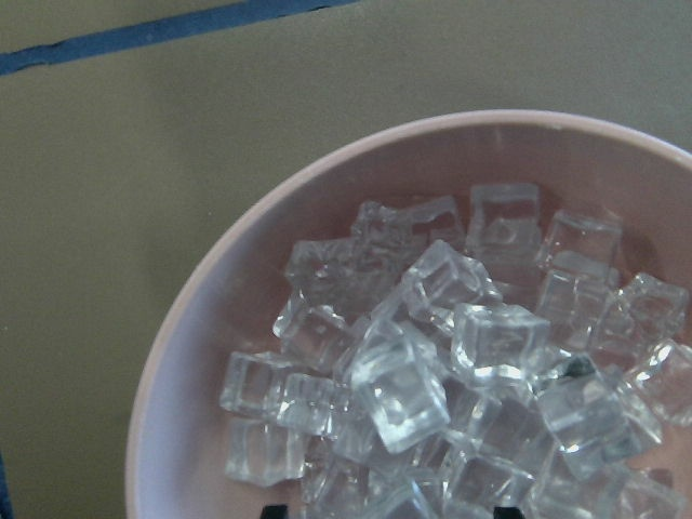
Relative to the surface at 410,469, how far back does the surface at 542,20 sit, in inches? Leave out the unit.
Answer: 2.1
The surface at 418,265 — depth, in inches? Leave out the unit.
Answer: 6.9
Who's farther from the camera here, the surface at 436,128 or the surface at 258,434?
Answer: surface at 258,434
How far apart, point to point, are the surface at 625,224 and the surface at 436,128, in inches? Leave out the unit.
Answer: 3.2
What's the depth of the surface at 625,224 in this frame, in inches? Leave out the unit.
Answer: 6.5
